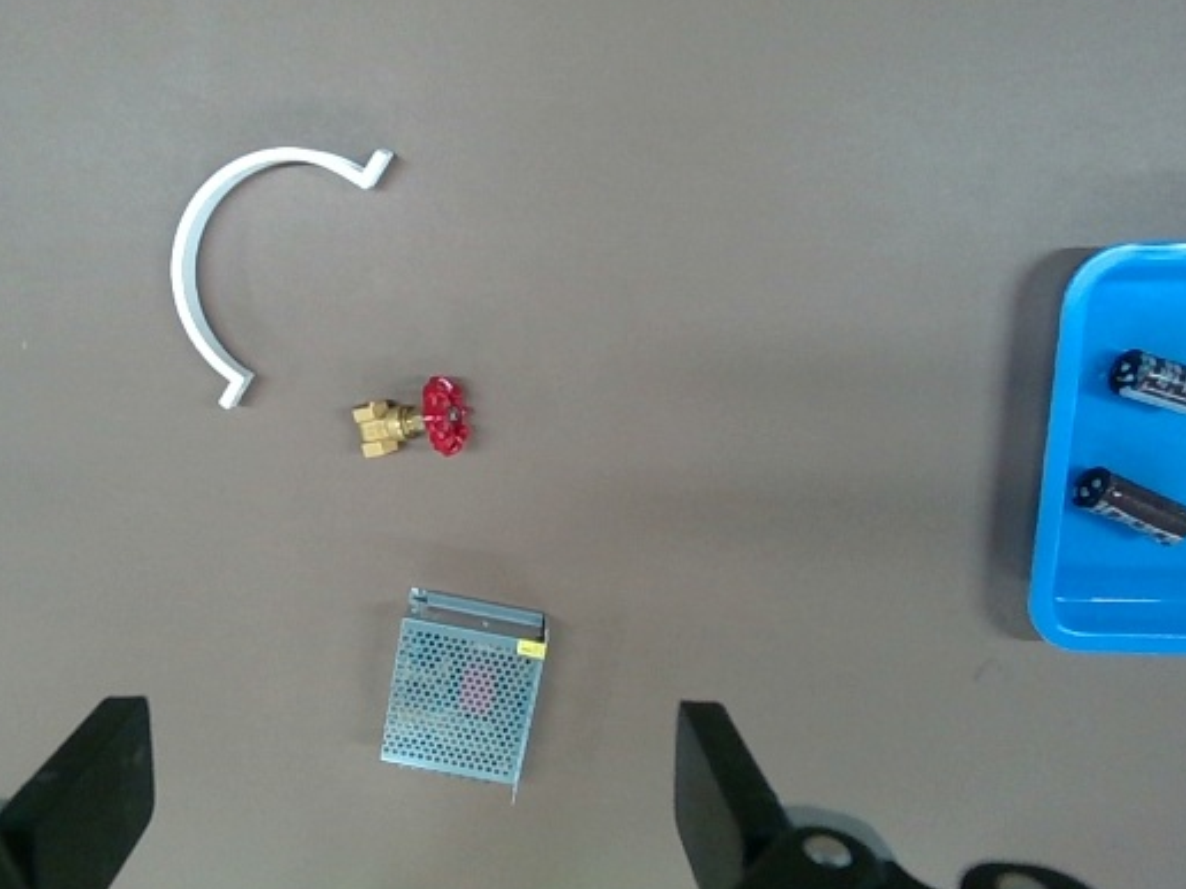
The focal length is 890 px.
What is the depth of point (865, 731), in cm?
63.2
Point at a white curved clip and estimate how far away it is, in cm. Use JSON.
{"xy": [194, 221], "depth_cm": 57.5}
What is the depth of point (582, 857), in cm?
66.6
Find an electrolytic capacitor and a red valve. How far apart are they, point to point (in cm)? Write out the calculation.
Electrolytic capacitor: pixel (1102, 490), depth ≈ 56.3 cm
Red valve: pixel (444, 403), depth ≈ 56.5 cm
Difference across the image ≈ 42.2 cm
Depth difference = 56.5 − 56.3 = 0.2 cm
Straight-line distance = √(difference across the image² + depth difference²) = √(42.2² + 0.2²) = 42.2 cm
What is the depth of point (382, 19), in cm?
56.4
